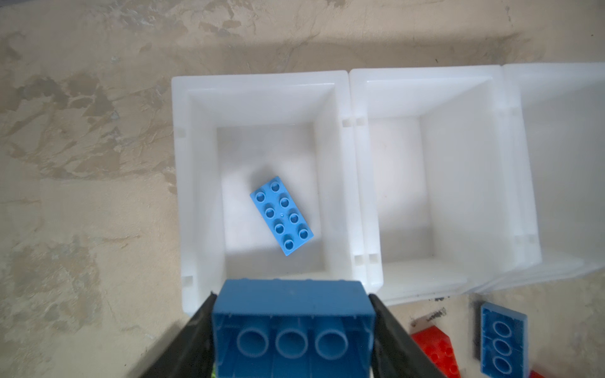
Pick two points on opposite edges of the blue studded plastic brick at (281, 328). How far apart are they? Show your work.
True size ≈ 6.1 cm
Opposite edges: (212, 328), (373, 328)
Size in the image = 373 − 212 = 161 px
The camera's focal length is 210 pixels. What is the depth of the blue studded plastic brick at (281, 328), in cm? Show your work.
Depth = focal length × true size ÷ size in the image = 210 × 6.1 ÷ 161 = 8.0 cm
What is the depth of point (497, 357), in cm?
21.6
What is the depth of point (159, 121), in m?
0.21
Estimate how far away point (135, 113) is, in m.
0.21
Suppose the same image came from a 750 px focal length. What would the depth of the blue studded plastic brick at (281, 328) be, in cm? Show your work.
Depth = focal length × true size ÷ size in the image = 750 × 6.1 ÷ 161 = 28.4 cm
